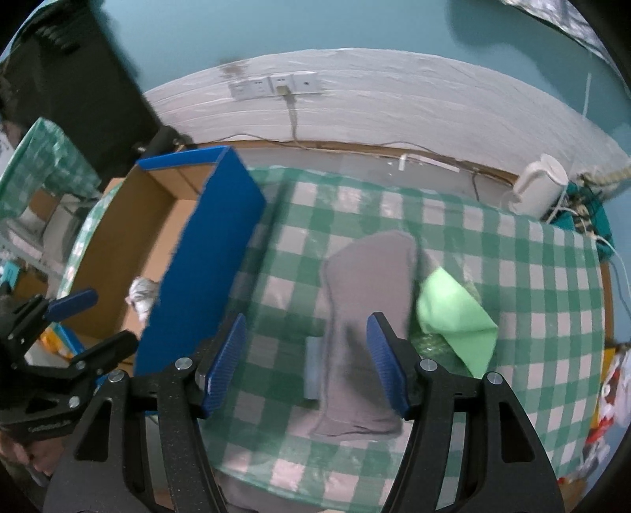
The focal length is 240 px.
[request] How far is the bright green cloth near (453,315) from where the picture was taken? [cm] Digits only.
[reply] 22.9
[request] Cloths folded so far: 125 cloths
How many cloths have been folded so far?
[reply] 125 cloths
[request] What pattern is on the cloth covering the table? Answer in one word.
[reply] Checkered
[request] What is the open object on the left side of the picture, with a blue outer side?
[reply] A cardboard box
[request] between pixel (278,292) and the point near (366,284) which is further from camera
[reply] pixel (278,292)
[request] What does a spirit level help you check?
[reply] It helps you check whether a surface is perfectly horizontal or vertical.
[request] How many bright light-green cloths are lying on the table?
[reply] There is one bright light-green cloth.
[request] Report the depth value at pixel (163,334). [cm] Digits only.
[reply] 19.3
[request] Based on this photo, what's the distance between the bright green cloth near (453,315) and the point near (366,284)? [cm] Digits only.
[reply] 11.6
